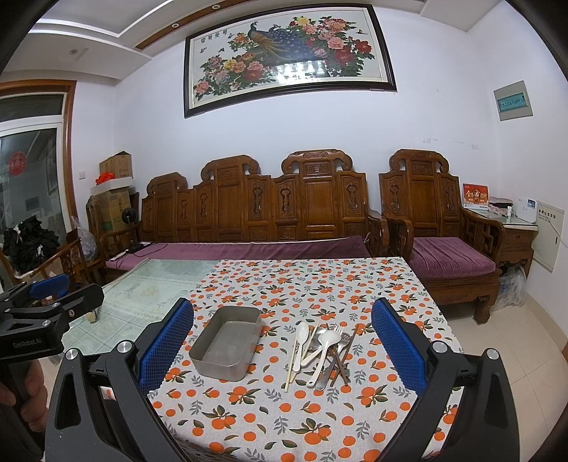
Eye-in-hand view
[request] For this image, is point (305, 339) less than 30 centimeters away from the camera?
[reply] no
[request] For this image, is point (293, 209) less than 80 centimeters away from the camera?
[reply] no
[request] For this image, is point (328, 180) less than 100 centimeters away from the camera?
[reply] no
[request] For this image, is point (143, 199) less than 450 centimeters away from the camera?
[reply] yes
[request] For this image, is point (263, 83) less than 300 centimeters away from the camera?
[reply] yes
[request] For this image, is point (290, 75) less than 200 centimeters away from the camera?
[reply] yes
